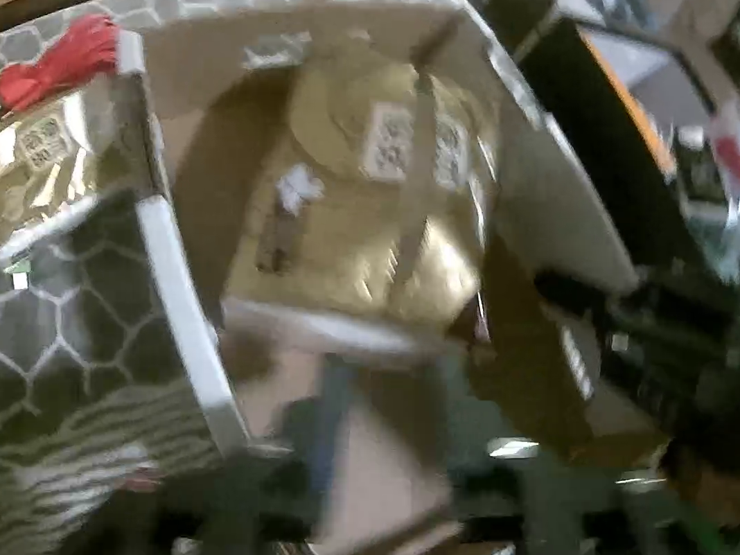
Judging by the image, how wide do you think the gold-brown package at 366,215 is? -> 7.8 cm
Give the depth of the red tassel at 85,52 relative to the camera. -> 14.8 cm
